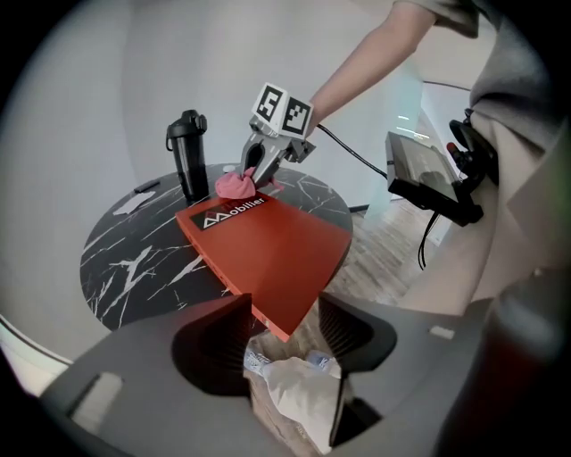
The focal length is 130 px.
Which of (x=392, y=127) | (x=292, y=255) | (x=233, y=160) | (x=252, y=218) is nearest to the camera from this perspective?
(x=292, y=255)

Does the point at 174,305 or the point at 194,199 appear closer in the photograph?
the point at 174,305

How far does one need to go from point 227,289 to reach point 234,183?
182 millimetres

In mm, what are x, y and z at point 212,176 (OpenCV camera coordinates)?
(-287, -208, 481)

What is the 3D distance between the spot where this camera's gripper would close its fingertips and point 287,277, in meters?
0.024

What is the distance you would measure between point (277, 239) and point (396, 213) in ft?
8.570

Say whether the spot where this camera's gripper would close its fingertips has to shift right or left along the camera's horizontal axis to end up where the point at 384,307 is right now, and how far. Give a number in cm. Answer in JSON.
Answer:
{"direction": "right", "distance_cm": 4.0}

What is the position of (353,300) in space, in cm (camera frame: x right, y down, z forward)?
(4.1, 4.3, 6.9)

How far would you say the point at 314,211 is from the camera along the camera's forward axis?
31.3 centimetres

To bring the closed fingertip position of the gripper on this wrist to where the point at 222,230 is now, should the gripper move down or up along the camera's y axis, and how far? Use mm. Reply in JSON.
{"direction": "up", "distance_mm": 50}

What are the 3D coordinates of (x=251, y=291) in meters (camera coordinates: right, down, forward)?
(-0.031, 0.059, 0.116)

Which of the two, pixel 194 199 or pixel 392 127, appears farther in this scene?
pixel 392 127

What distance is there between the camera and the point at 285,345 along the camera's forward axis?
58.6 cm

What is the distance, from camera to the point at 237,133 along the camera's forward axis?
0.741m

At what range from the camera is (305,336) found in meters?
0.633

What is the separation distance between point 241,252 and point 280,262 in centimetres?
4.8

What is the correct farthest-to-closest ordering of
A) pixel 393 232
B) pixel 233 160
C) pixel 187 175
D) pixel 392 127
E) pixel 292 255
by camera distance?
pixel 393 232, pixel 392 127, pixel 233 160, pixel 187 175, pixel 292 255

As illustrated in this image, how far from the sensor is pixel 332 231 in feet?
0.663

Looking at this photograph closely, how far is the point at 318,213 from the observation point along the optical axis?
0.306 m

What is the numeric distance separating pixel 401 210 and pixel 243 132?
2814 millimetres

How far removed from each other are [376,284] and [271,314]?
115.7 cm

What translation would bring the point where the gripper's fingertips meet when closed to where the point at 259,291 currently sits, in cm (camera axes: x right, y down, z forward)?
(-3.2, 0.5, 0.8)

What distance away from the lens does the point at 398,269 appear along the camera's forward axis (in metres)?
1.029

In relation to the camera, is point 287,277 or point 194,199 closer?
point 287,277

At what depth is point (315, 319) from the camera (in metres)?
0.715

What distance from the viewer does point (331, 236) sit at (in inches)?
7.57

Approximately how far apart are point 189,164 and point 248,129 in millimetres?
687
